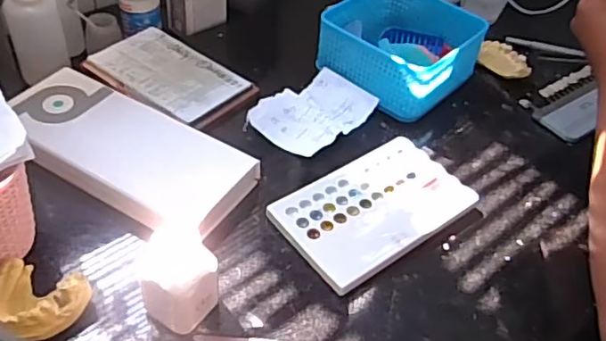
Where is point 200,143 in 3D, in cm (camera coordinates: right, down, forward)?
(-8.7, -2.3, 50.5)

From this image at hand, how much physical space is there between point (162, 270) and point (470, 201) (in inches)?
10.37

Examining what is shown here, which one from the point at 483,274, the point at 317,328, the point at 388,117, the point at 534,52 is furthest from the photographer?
the point at 534,52

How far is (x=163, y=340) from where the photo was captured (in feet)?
1.319

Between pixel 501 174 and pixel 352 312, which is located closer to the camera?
pixel 352 312

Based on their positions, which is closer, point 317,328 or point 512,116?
point 317,328

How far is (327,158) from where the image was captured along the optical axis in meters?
0.538

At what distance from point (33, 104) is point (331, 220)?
0.915 ft

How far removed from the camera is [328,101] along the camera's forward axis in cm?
59.4

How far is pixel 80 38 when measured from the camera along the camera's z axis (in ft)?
2.072

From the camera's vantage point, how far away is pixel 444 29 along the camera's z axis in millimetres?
655

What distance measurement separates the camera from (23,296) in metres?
0.401

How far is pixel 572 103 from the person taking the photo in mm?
621

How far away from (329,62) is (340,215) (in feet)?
0.647

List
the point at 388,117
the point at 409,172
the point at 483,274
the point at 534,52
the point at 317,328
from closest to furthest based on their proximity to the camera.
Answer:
the point at 317,328
the point at 483,274
the point at 409,172
the point at 388,117
the point at 534,52

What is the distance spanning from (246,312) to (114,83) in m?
0.284

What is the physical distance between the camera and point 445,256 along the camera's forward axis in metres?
0.471

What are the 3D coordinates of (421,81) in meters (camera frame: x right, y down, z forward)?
(0.110, -0.082, 0.552)

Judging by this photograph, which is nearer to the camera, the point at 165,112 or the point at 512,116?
the point at 165,112

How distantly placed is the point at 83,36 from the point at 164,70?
0.383 ft

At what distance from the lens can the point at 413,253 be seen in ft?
1.533

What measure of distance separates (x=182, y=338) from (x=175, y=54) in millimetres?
318

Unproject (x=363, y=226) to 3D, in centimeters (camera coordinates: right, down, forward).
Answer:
(4.8, 4.4, 47.3)
